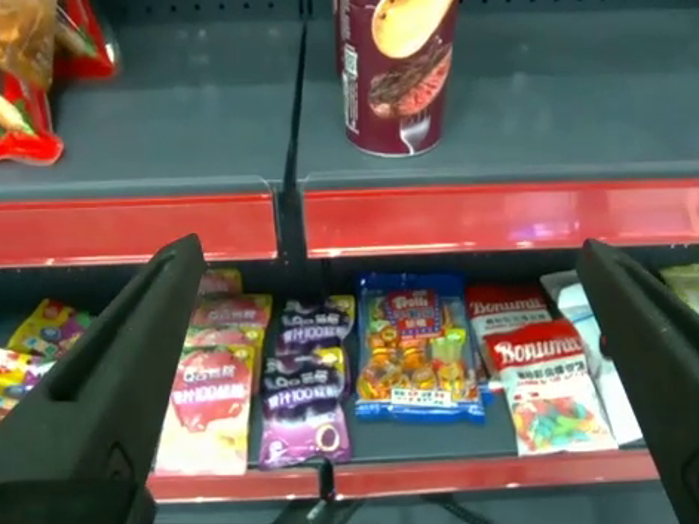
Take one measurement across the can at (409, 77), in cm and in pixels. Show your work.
Physical size ≈ 6.1 cm
Opposite edges: (342, 77), (447, 77)
Apparent size = 447 − 342 = 105 px
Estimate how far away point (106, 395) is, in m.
0.078
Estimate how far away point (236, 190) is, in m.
0.281
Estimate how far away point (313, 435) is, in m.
0.578
